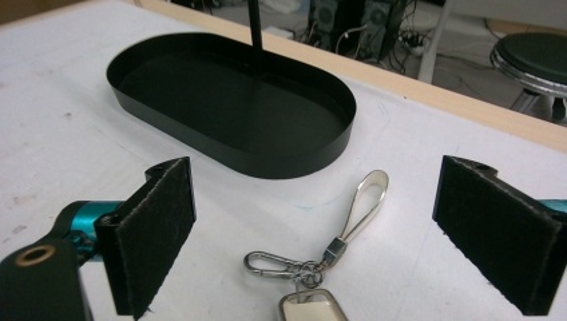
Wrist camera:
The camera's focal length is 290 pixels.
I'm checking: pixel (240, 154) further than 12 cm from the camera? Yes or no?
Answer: Yes
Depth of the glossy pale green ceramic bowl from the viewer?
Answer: This photo doesn't show any glossy pale green ceramic bowl.
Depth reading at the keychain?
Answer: 19.2 cm
